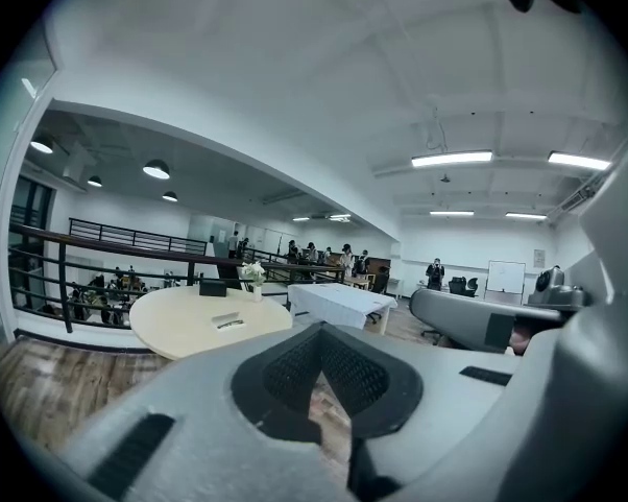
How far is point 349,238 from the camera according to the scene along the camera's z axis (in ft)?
19.815

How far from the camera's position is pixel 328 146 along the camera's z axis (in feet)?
7.417

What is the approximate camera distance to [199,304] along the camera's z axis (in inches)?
33.57

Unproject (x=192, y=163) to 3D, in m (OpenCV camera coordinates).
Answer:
(-3.594, -2.551, 3.615)

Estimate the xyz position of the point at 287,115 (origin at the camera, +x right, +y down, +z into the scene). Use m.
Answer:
(-0.360, -1.774, 1.663)

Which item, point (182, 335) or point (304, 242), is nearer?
point (182, 335)

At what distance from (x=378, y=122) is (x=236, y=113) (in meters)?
2.046

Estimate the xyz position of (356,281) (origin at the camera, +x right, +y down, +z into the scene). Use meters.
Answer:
(0.870, 0.629, 3.162)

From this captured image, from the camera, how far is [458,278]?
3766mm

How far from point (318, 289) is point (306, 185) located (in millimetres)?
1369

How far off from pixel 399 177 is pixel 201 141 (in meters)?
3.832

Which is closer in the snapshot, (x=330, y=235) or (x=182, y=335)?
(x=182, y=335)

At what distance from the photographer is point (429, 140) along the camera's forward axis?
77.72 inches

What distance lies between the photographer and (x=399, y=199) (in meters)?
4.365

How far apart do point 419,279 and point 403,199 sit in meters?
2.668

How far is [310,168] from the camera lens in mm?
2043

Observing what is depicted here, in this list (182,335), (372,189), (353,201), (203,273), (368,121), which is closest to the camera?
(182,335)

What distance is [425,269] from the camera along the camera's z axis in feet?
14.943

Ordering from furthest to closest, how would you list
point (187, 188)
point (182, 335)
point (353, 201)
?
1. point (187, 188)
2. point (353, 201)
3. point (182, 335)

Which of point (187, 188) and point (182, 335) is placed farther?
point (187, 188)

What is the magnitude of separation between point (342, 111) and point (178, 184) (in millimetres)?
5404

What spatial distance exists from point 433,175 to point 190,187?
23.298 ft

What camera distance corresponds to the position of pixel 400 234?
16.727 feet
